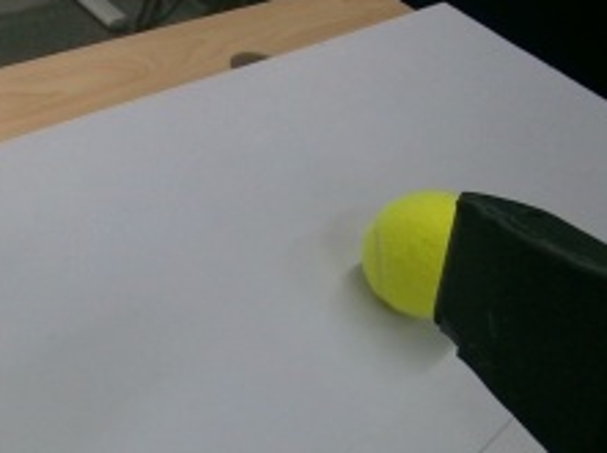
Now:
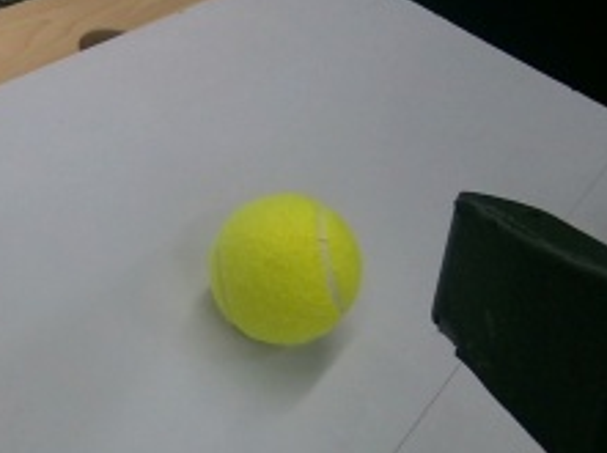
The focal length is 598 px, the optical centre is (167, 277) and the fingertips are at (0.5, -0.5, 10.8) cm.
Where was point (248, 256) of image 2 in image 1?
[407, 235]
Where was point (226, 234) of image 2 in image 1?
[385, 218]
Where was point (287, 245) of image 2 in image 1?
[442, 228]
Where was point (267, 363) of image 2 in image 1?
[406, 333]
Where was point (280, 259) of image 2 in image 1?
[435, 239]
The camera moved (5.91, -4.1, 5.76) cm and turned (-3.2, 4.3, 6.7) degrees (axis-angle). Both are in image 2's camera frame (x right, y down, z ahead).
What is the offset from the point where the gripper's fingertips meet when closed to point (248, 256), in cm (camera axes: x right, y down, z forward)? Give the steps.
In image 1: (407, 235)
Lens distortion: small
With the camera's turn undone = (407, 235) rotated by (3.2, -4.3, -6.7) degrees = (350, 178)
Shift in x = 350 − 248 = 102 px
Pixels from centre = 350 − 167 = 183 px
Depth = (focal length × move right − pixels from centre × move ahead) / shift = (598 × 5.91 − 183 × 5.76) / 102 = (3534.18 − 1054.08) / 102 = 2480.1 / 102 = 24.3 cm
Right of the camera = (x − centre x) × depth / focal length = (248 − 167) × 24.3 / 598 = 3.3 cm
Down from the camera = (y − centre y) × depth / focal length = (256 − 277) × 24.3 / 598 = -0.9 cm
From the fingertips = (right, down, depth) − fingertips = (3.3, -0.9, 24.3) − (0.5, -0.5, 10.8) = (2.8, -0.4, 13.5) cm
If I closed now, would that point be between the fingertips? no
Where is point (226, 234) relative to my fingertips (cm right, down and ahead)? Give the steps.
In image 1: (385, 218)
Lens distortion: small
With the camera's turn undone = (385, 218) rotated by (3.2, -4.3, -6.7) degrees = (327, 164)
Shift in x = 327 − 226 = 101 px
Pixels from centre = 327 − 167 = 160 px
Depth = (focal length × move right − pixels from centre × move ahead) / shift = (598 × 5.91 − 160 × 5.76) / 101 = (3534.18 − 921.6) / 101 = 2612.58 / 101 = 25.9 cm
Right of the camera = (x − centre x) × depth / focal length = (226 − 167) × 25.9 / 598 = 2.6 cm
Down from the camera = (y − centre y) × depth / focal length = (234 − 277) × 25.9 / 598 = -1.9 cm
From the fingertips = (right, down, depth) − fingertips = (2.6, -1.9, 25.9) − (0.5, -0.5, 10.8) = (2.1, -1.4, 15.1) cm
If I closed now, would that point be between the fingertips? no
